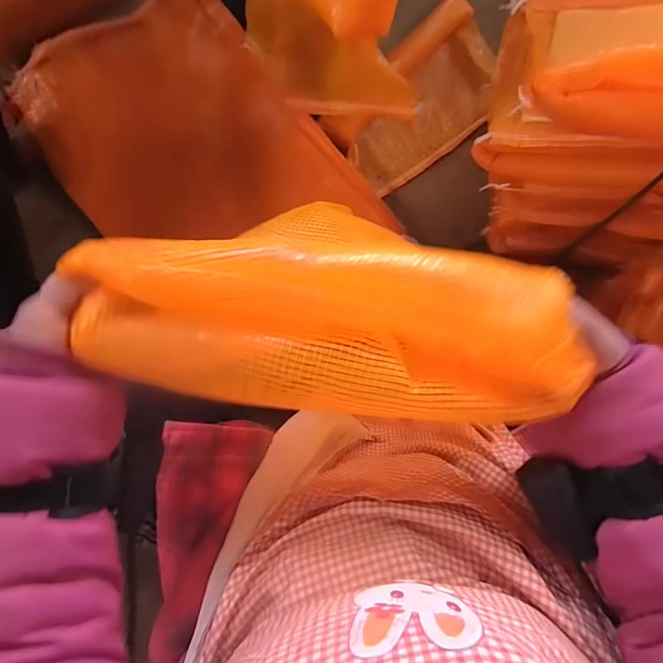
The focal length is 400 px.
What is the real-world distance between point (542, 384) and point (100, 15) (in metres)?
1.357

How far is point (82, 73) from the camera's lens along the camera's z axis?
34.78 inches

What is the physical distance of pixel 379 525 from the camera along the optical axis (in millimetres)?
339

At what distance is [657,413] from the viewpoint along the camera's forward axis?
0.262 m

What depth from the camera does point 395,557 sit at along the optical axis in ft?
1.006

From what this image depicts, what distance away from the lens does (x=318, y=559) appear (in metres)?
0.316

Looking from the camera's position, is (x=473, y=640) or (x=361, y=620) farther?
(x=361, y=620)

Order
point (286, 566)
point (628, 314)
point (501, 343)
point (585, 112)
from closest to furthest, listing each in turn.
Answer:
point (501, 343) → point (286, 566) → point (585, 112) → point (628, 314)

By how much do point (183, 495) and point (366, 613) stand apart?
240mm

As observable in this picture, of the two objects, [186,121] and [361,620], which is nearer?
[361,620]

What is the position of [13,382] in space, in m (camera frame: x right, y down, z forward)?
(-0.201, 0.033, 0.256)

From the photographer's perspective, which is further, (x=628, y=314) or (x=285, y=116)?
(x=285, y=116)

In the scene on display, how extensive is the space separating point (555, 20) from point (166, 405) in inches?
27.05

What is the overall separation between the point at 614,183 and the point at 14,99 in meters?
1.177

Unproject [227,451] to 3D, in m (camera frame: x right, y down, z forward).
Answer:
(-0.104, 0.120, 0.404)

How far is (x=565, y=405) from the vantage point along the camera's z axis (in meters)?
0.256

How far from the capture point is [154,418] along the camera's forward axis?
1.280ft

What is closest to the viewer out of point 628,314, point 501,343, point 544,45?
point 501,343

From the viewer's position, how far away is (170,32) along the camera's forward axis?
886mm

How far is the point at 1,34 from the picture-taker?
0.937 metres

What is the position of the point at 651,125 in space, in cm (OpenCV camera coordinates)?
(37.5, -24.1, 47.4)

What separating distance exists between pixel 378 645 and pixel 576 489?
0.621 ft

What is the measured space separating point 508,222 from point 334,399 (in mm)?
537
